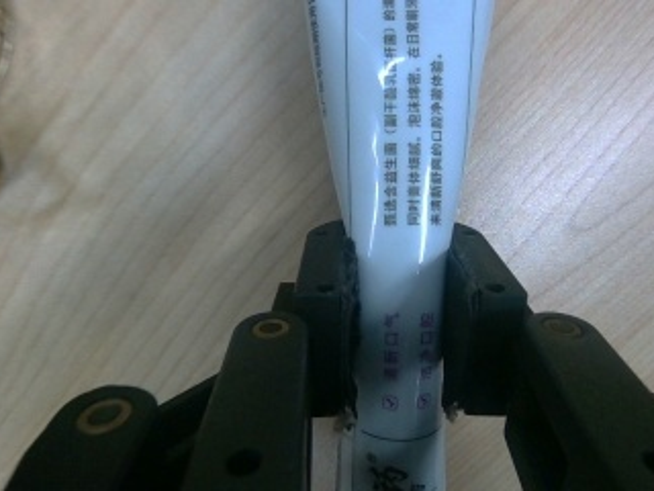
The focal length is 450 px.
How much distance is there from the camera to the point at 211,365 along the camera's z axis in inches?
5.07

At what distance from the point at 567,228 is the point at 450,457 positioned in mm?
74

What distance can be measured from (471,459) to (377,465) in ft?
0.151

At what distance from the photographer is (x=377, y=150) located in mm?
83

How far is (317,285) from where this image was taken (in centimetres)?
7.9

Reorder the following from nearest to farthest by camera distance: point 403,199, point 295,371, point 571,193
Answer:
point 295,371 < point 403,199 < point 571,193

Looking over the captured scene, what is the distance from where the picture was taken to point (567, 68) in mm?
113

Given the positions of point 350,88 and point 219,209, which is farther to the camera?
point 219,209

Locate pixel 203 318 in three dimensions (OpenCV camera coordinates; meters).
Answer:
(-0.035, 0.020, 0.127)

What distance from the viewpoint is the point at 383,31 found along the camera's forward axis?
3.02 inches

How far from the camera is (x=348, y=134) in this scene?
3.29 inches

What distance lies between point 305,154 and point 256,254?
30 millimetres

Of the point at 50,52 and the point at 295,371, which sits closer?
the point at 295,371

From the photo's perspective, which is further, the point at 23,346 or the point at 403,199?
the point at 23,346

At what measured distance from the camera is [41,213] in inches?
4.95

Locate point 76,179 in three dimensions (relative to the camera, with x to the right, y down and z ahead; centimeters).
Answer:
(-6.8, -1.8, 12.4)

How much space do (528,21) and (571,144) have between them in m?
0.034

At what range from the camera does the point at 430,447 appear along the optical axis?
95 millimetres

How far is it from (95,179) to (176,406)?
0.081 meters

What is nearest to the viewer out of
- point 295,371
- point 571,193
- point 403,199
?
point 295,371

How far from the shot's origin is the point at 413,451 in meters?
0.095

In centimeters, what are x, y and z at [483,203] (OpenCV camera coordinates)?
(4.2, -1.1, 11.8)
